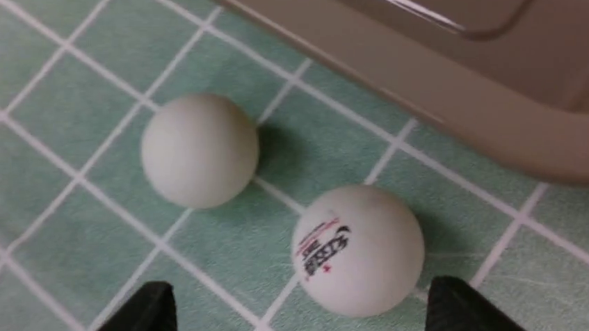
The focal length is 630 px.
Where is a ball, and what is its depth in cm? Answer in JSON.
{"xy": [358, 244], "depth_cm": 17.5}
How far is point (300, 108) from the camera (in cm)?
23.7
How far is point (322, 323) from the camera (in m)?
0.207
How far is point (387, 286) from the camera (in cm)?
18.0
